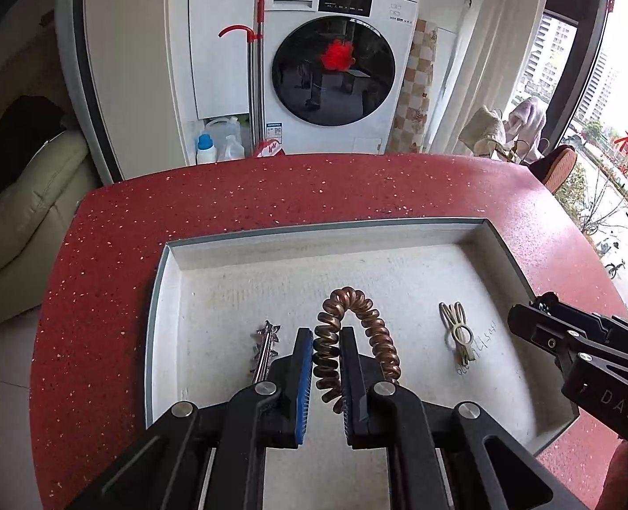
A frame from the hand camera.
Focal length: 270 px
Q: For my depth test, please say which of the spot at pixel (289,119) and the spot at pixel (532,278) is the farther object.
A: the spot at pixel (289,119)
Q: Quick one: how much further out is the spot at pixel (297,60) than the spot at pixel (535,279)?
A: 59.8 cm
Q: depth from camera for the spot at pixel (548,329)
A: 10.2 cm
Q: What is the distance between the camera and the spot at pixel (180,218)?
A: 25.3 cm
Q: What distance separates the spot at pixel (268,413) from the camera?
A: 6.7 cm
